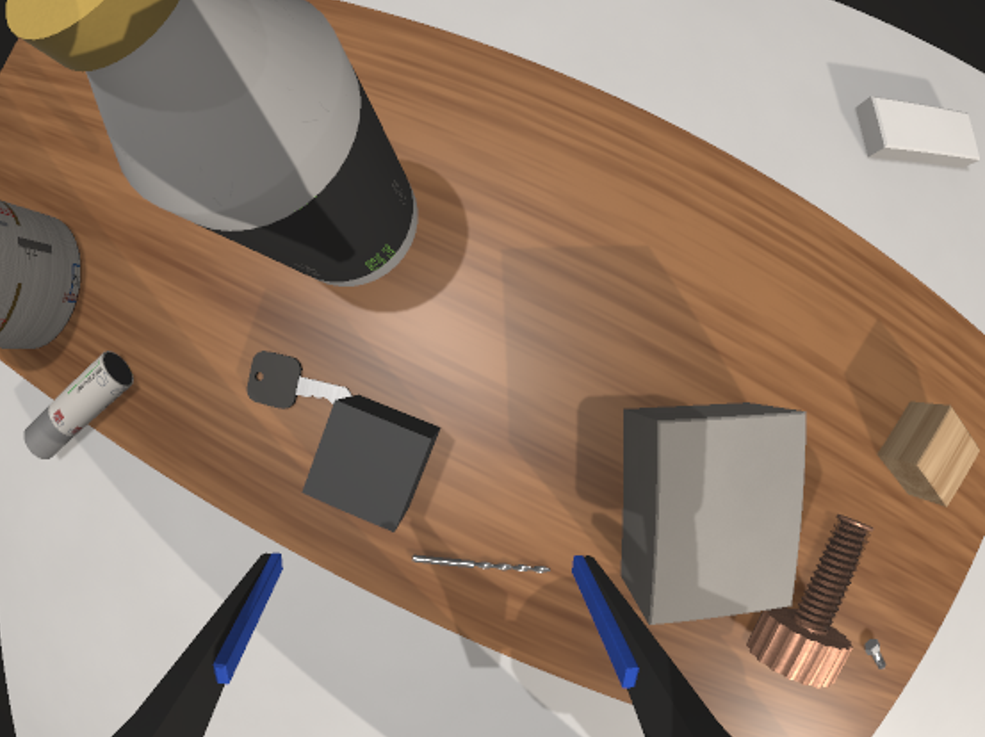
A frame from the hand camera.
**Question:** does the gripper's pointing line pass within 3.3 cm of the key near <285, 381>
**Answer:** Nope

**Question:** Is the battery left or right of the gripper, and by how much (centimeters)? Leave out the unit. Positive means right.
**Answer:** -16.7

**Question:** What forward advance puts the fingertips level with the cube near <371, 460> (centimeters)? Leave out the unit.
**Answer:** 8.0

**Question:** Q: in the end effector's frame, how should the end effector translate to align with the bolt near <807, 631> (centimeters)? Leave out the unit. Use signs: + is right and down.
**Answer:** (16.3, 7.6)

